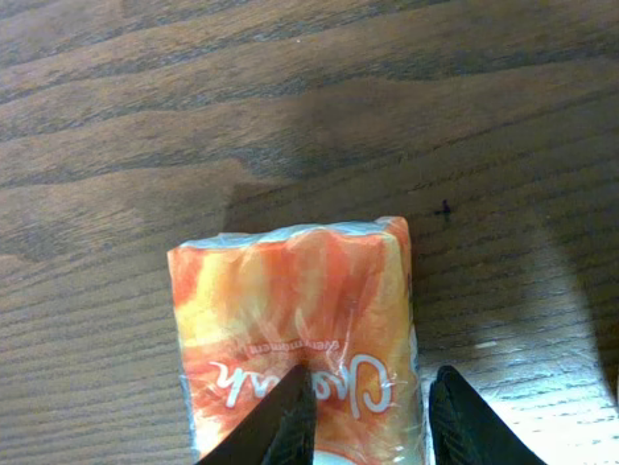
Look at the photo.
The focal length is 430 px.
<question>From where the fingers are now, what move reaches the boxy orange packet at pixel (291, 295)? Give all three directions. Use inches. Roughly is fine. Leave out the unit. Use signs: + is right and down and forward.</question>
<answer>[-1, -1, 0]</answer>
